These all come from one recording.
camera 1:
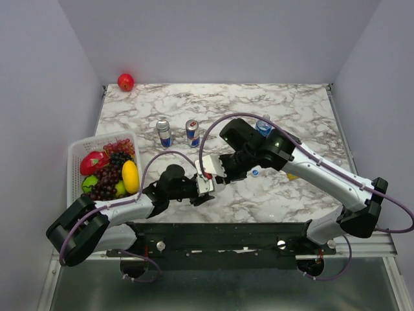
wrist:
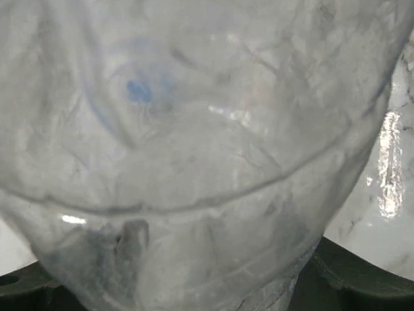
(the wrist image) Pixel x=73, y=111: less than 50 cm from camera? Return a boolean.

true

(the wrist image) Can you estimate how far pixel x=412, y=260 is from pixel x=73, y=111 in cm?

about 22.2 cm

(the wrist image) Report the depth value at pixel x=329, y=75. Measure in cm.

about 21.9 cm

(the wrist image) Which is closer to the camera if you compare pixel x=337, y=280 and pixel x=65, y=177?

pixel x=337, y=280

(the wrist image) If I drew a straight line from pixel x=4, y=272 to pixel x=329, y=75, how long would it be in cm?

about 23.7 cm

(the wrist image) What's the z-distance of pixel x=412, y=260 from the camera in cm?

about 17.9 cm

